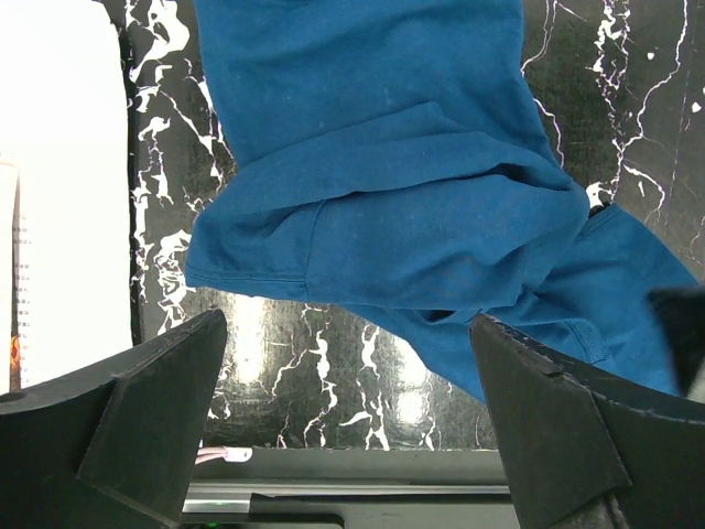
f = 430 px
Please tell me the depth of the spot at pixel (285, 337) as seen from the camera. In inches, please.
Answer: Close to 12.0 in.
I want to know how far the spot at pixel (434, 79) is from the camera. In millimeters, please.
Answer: Its depth is about 267 mm.
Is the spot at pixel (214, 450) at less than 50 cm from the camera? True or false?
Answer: True.
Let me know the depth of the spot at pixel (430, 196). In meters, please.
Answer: About 0.235 m from the camera.
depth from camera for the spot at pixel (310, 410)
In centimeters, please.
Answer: 31.3 cm, roughly.
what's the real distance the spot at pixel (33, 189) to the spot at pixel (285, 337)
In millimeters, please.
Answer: 192 mm
